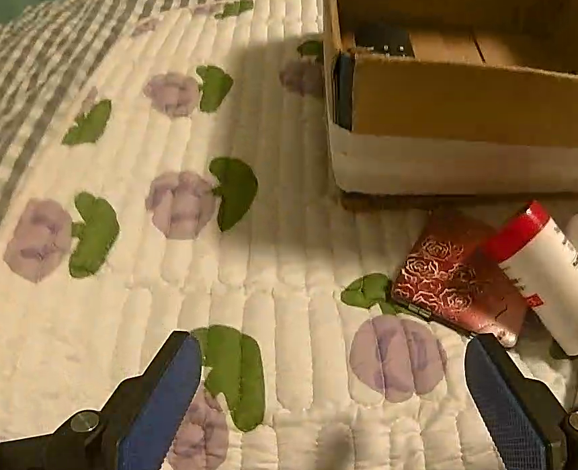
1. Tell me if the white flower-print quilt at [186, 199] is nearer to the camera than 50 cm. Answer yes or no.
Yes.
2. Distance of the red-capped white bottle at [556, 286] from the lens in centimetres? Roughly is fine.
Around 16 cm.
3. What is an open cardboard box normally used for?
Storing or carrying things
4. Estimate the camera's range to the spot at pixel [3, 175]. Report lengths in centimetres. Roughly is fine.
Around 20 cm.
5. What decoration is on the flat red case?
It has pale outlines of roses on its surface.
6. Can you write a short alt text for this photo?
A robot gripper reaches over a bed cover with several items resting on it.
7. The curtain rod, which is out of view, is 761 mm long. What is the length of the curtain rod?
761 mm
